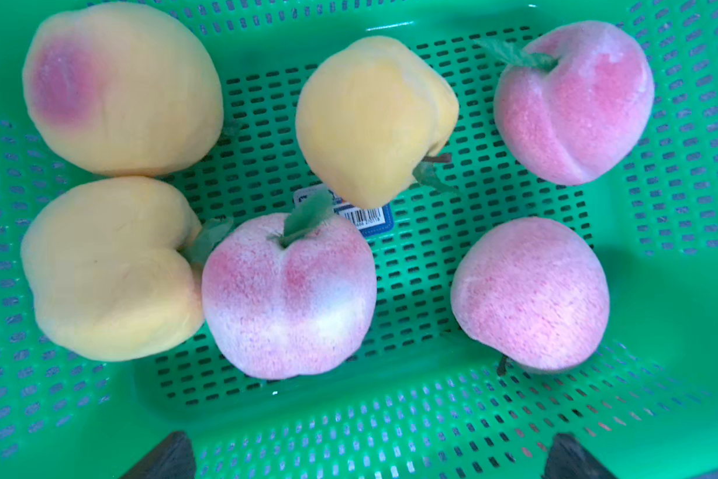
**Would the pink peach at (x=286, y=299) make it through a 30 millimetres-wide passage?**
No.

